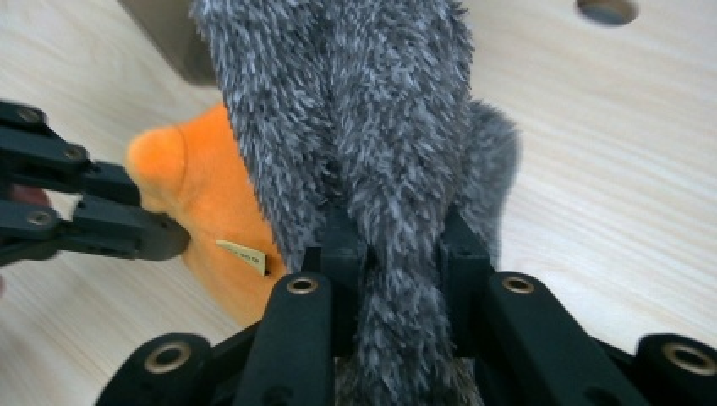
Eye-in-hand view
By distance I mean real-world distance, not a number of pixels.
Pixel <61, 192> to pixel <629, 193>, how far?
304 mm
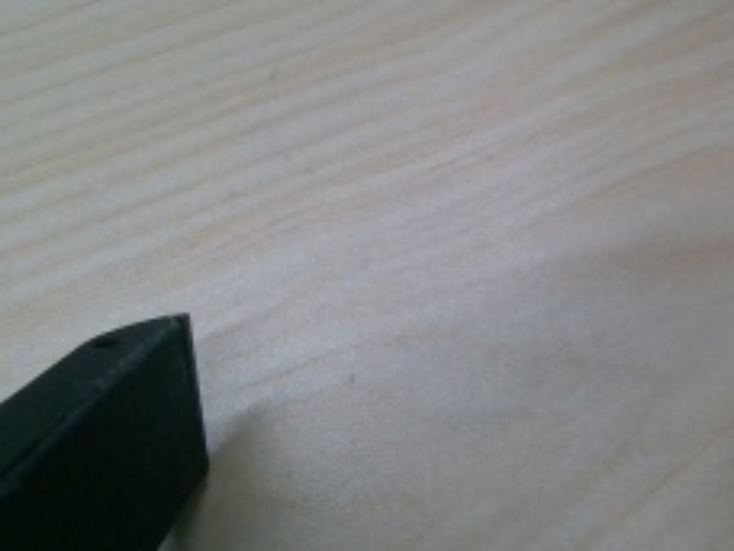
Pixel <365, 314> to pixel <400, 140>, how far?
34 mm
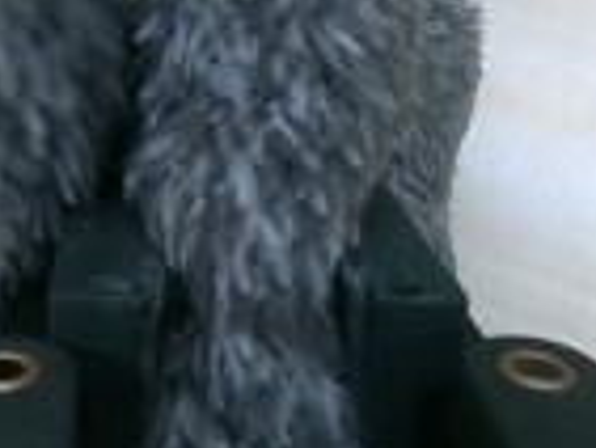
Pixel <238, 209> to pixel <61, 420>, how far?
21 mm
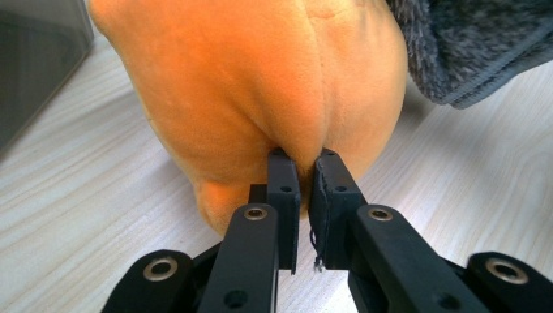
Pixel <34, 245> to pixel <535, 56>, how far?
253 mm
